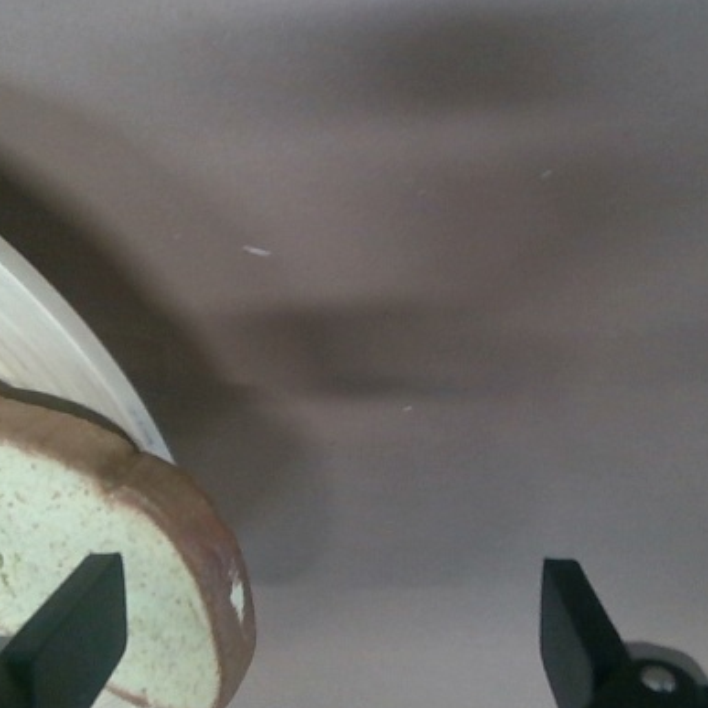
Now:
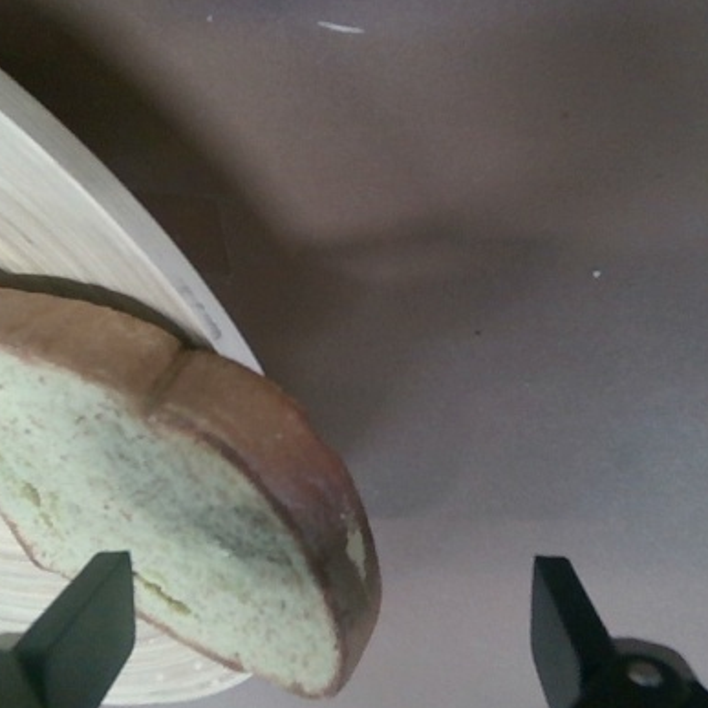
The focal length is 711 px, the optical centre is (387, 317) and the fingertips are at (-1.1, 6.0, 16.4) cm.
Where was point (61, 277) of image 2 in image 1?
[43, 392]
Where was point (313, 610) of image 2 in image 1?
[204, 642]
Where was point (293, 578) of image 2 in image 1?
[192, 616]
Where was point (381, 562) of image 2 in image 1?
[257, 613]
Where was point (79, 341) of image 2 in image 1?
[65, 441]
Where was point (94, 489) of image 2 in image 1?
[53, 550]
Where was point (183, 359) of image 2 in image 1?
[135, 458]
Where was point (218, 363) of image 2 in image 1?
[158, 462]
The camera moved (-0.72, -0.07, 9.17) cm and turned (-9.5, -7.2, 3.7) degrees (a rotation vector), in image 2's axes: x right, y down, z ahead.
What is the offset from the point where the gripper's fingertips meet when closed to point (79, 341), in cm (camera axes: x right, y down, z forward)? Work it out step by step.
Same point in image 1: (65, 441)
Lens distortion: small
With the camera's turn undone = (65, 441) rotated by (9.5, 7.2, -3.7) degrees = (176, 335)
Disparity in x = 176 - 79 = 97 px
Pixels from centre = 176 - 387 = -211 px
Depth = (focal length * move right - pixels from centre * move ahead) / disparity = (711 * (-0.72) - (-211) * 9.17) / 97 = (-511.92 - (-1934.87)) / 97 = 1422.95 / 97 = 14.7 cm
Right of the camera = (x - centre x) * depth / focal length = (79 - 387) * 14.7 / 711 = -6.4 cm
Down from the camera = (y - centre y) * depth / focal length = (341 - 317) * 14.7 / 711 = 0.5 cm
Offset = (right, down, depth) - fingertips = (-6.4, 0.5, 14.7) - (-1.1, 6.0, 16.4) = (-5.3, -5.5, -1.7) cm
Between the fingers? no
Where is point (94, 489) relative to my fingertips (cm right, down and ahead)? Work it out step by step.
Same point in image 1: (53, 550)
Lens distortion: small
With the camera's turn undone = (53, 550) rotated by (9.5, 7.2, -3.7) degrees = (178, 434)
Disparity in x = 178 - 94 = 84 px
Pixels from centre = 178 - 387 = -209 px
Depth = (focal length * move right - pixels from centre * move ahead) / disparity = (711 * (-0.72) - (-209) * 9.17) / 84 = (-511.92 - (-1916.53)) / 84 = 1404.61 / 84 = 16.7 cm
Right of the camera = (x - centre x) * depth / focal length = (94 - 387) * 16.7 / 711 = -6.9 cm
Down from the camera = (y - centre y) * depth / focal length = (489 - 317) * 16.7 / 711 = 4.0 cm
Offset = (right, down, depth) - fingertips = (-6.9, 4.0, 16.7) - (-1.1, 6.0, 16.4) = (-5.8, -2.0, 0.3) cm
Between the fingers? no
